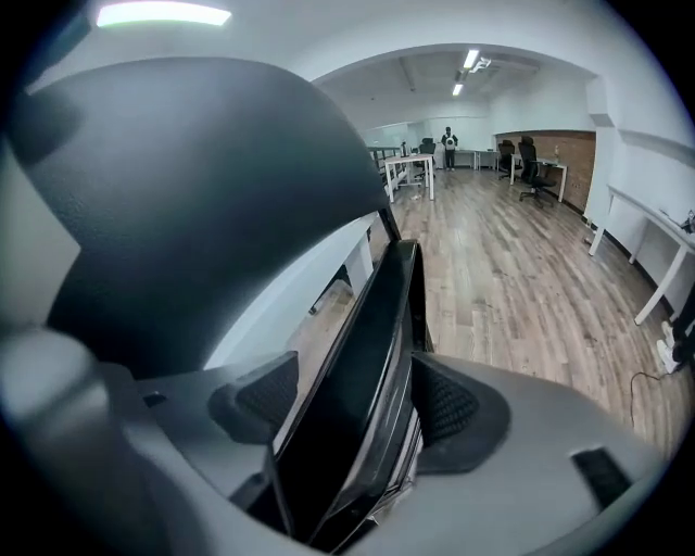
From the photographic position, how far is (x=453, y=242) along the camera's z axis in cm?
141.0

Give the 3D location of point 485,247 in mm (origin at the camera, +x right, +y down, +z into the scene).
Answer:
(1239, -244, 1248)

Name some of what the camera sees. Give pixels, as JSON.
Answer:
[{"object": "flat seat panel", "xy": [369, 359]}]

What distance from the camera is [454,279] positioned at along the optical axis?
105.6 cm

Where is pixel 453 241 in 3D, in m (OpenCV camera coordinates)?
(0.993, -0.310, 1.426)

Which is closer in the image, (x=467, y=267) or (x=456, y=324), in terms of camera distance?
(x=456, y=324)

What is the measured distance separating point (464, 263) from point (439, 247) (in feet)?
1.01

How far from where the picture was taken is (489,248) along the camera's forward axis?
1229mm

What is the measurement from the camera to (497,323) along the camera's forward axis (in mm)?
722

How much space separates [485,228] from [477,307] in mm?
1208

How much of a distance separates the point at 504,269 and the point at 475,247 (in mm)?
367

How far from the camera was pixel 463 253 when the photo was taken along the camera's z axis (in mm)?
1255

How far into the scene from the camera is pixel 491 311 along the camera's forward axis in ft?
2.59

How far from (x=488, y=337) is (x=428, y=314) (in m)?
0.35

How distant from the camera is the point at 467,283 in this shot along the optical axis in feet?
3.27

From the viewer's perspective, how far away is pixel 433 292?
101.3cm
